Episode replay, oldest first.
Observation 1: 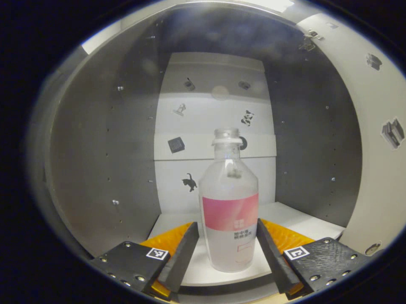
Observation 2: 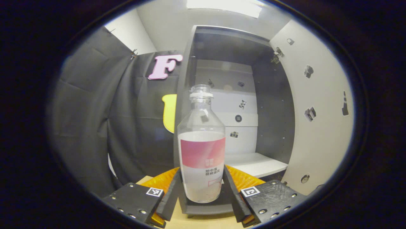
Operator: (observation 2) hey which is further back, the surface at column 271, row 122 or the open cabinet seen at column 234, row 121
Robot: The open cabinet seen at column 234, row 121.
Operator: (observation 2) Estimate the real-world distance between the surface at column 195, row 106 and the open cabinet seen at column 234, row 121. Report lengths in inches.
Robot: Roughly 17.1 inches.
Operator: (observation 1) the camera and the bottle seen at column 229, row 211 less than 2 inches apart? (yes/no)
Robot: No.
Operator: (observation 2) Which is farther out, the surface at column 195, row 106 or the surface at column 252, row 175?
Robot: The surface at column 252, row 175.
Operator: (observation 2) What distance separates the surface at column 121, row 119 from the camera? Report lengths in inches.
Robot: Roughly 26.1 inches.
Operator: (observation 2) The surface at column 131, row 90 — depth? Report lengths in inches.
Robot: Roughly 28.7 inches.
